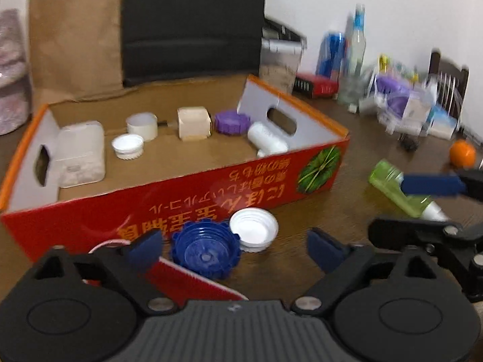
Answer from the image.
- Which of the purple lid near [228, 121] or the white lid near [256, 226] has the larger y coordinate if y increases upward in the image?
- The purple lid.
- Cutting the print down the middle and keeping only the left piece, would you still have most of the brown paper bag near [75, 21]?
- Yes.
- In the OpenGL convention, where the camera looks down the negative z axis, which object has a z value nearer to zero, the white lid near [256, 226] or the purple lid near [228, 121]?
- The white lid.
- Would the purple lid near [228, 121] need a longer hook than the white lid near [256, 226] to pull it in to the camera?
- Yes.
